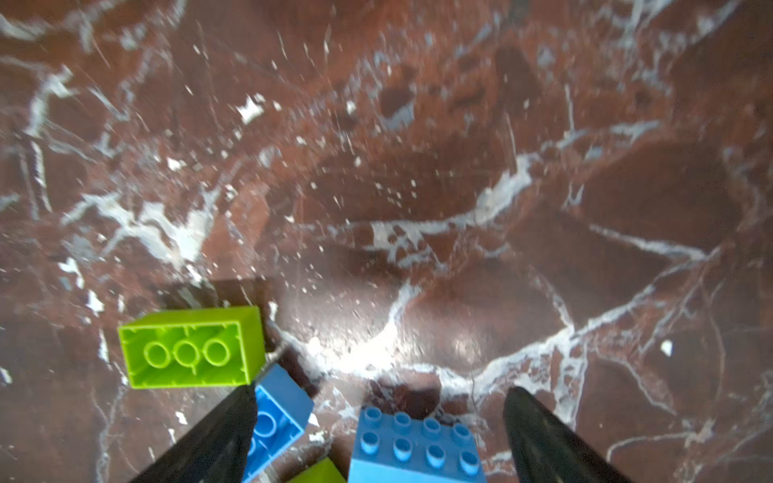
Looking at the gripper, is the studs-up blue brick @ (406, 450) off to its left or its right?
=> Right.
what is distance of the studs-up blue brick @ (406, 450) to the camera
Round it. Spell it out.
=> Five inches.
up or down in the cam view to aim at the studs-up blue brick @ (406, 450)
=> Down.
